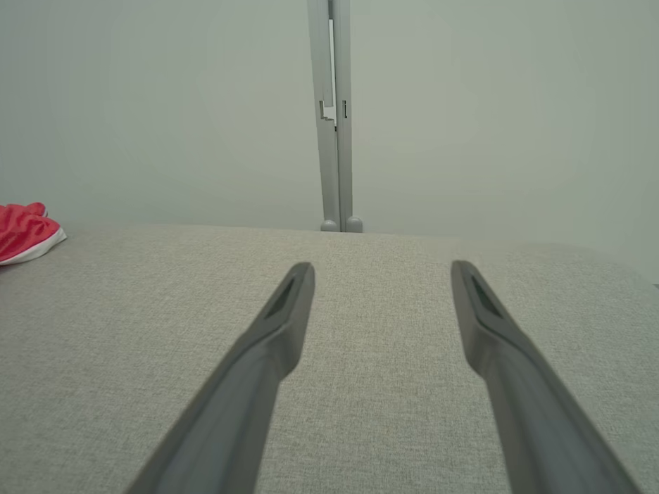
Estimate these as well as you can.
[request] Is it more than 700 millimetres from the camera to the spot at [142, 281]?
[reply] No.
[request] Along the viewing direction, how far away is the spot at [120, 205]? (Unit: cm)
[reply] Looks like 85.4 centimetres.
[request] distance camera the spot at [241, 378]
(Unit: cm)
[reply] The camera is 7.0 centimetres from the spot at [241, 378].
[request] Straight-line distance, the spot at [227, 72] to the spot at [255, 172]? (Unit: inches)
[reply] I get 7.7 inches.
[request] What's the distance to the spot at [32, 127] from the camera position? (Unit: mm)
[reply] Its depth is about 796 millimetres.
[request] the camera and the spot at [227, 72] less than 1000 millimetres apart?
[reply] Yes.
